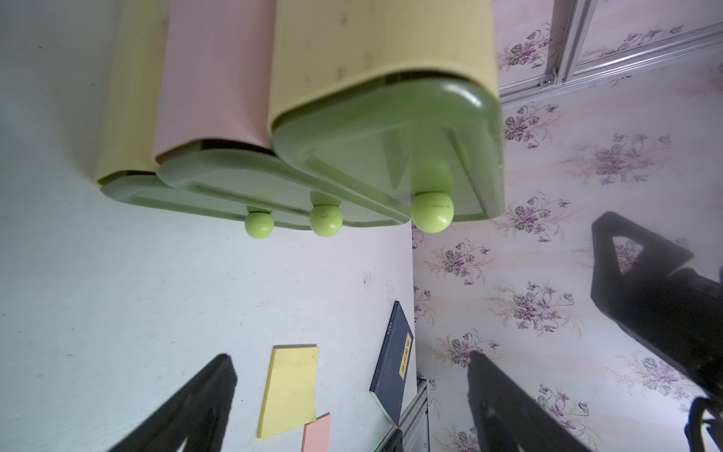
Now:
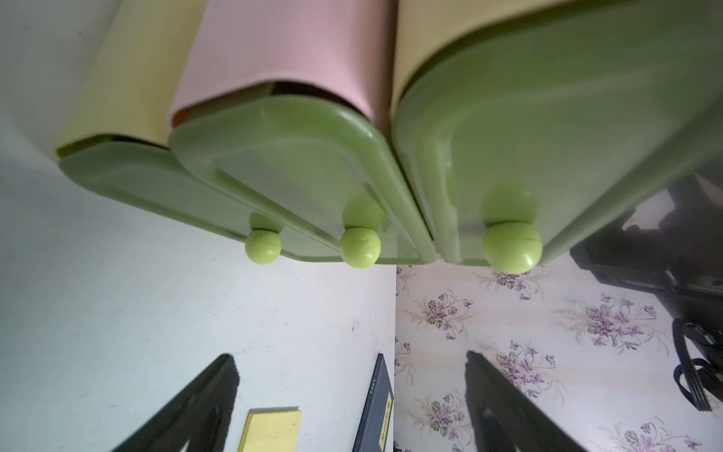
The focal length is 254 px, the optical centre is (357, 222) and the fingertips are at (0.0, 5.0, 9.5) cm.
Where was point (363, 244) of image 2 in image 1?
[325, 218]
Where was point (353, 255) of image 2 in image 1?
[318, 227]
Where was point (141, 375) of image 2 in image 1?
[186, 323]
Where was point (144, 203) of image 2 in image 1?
[162, 205]
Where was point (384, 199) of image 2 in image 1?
[319, 189]
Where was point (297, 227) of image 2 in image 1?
[275, 210]
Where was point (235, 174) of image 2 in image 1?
[211, 183]
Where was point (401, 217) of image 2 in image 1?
[346, 197]
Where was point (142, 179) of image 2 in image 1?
[155, 193]
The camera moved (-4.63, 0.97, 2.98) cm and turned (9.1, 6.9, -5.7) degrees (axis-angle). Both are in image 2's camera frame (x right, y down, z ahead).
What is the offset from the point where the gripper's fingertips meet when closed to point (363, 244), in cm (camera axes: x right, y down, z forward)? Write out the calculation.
In image 1: (325, 218)
Lens distortion: small
With the camera's turn undone = (325, 218) rotated by (-9.1, -6.9, 5.7) degrees = (291, 254)
Parallax in x = 291 - 363 = -72 px
Pixels from centre = 291 - 357 = -66 px
Depth = (focal length · move right - pixels from centre · move ahead) / parallax = (254 · (-4.63) - (-66) · 2.98) / (-72) = (-1176.02 - (-196.68)) / (-72) = -979.34 / (-72) = 13.6 cm
Right of the camera = (x - centre x) · depth / focal length = (363 - 357) · 13.6 / 254 = 0.3 cm
Down from the camera = (y - centre y) · depth / focal length = (244 - 222) · 13.6 / 254 = 1.2 cm
Offset = (right, down, depth) - fingertips = (0.3, 1.2, 13.6) - (0.0, 5.0, 9.5) = (0.3, -3.8, 4.1) cm
Would the fingertips close on that exact spot? no
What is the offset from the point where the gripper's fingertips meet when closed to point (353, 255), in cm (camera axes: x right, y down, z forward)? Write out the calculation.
In image 1: (318, 227)
Lens distortion: small
With the camera's turn undone = (318, 227) rotated by (-9.1, -6.9, 5.7) degrees = (283, 263)
Parallax in x = 283 - 353 = -70 px
Pixels from centre = 283 - 357 = -74 px
Depth = (focal length · move right - pixels from centre · move ahead) / parallax = (254 · (-4.63) - (-74) · 2.98) / (-70) = (-1176.02 - (-220.52)) / (-70) = -955.5 / (-70) = 13.7 cm
Right of the camera ≈ -0.2 cm
Down from the camera ≈ 1.6 cm
Offset = (right, down, depth) - fingertips = (-0.2, 1.6, 13.7) - (0.0, 5.0, 9.5) = (-0.2, -3.4, 4.2) cm
Would the fingertips close on that exact spot? no
